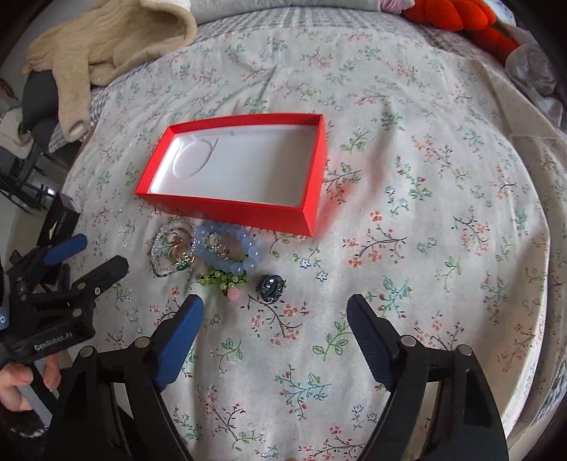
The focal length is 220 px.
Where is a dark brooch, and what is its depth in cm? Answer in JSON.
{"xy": [270, 283], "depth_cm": 17.6}
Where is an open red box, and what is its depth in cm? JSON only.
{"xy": [245, 212], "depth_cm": 16.9}
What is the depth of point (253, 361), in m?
0.163
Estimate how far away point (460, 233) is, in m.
0.159
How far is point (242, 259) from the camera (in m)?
0.197
